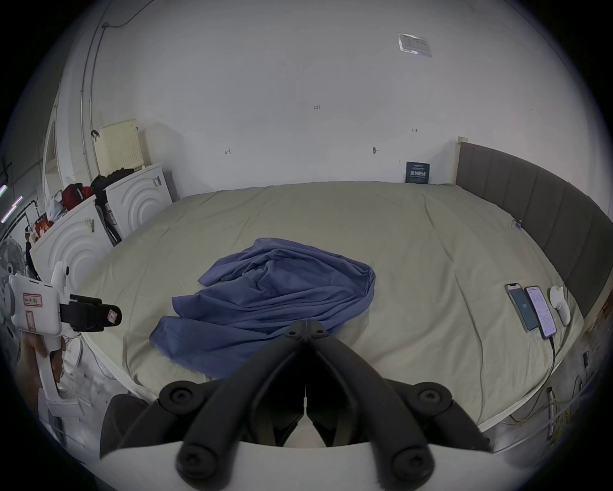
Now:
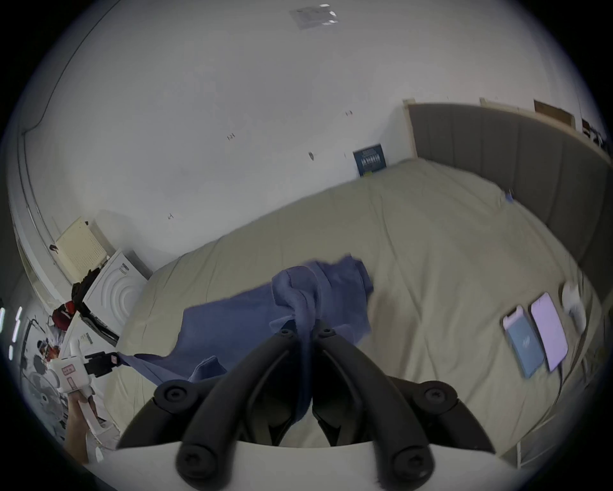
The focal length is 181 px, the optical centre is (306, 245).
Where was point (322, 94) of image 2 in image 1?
[400, 107]
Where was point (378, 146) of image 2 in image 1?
[427, 165]
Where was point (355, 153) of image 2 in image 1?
[408, 163]
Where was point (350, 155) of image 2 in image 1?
[404, 163]
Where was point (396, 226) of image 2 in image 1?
[435, 214]
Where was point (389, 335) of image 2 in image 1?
[431, 265]
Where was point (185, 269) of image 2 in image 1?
[227, 198]
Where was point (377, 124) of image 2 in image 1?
[432, 147]
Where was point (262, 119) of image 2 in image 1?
[347, 105]
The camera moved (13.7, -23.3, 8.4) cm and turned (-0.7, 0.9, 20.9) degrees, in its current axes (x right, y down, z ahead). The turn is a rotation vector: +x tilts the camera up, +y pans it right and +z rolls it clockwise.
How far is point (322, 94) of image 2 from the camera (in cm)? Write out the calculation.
Same point in image 1: (400, 107)
Lens distortion: too large to triangulate
Depth by eye ≈ 70.4 cm
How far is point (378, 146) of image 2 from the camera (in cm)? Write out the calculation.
Same point in image 1: (427, 165)
Lens distortion: too large to triangulate
Depth by eye ≈ 87.9 cm
